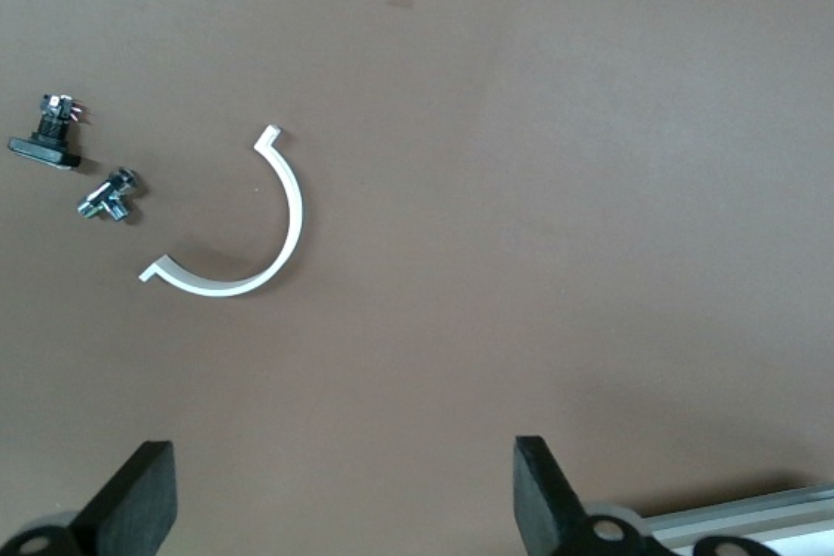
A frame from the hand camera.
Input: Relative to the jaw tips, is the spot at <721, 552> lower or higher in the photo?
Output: Lower.
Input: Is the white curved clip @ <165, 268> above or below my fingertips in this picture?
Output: Above.
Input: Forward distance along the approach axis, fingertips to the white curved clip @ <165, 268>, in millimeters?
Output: 388 mm.
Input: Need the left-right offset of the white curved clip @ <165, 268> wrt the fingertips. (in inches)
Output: Left: 7.8 in.
